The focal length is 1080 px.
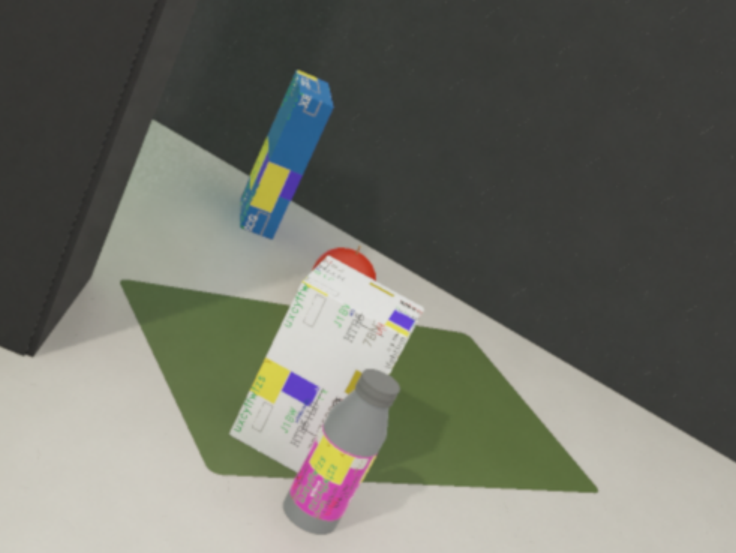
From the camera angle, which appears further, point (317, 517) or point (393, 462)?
point (393, 462)

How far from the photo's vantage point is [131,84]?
0.762 m

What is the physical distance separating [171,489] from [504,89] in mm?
834

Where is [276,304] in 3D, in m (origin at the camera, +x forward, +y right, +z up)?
(1.117, -0.094, -0.029)

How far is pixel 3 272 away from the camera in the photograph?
81.9 centimetres

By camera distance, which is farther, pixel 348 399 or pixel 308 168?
pixel 308 168

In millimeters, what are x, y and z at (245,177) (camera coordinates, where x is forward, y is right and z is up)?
(1394, -158, 127)

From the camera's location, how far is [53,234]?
80.5 centimetres

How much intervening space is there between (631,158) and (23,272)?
0.855m

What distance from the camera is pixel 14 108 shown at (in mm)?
769

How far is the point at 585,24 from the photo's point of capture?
138.5cm

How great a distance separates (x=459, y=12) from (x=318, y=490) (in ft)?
2.718

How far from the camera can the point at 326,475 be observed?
79.1 centimetres

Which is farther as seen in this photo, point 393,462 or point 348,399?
point 393,462

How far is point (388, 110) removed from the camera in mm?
1498

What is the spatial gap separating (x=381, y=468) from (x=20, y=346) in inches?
12.44

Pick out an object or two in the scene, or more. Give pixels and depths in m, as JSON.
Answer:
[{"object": "bottle", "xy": [341, 454], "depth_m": 0.783}, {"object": "box", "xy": [321, 358], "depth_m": 0.835}]

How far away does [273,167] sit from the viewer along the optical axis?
1.217 m
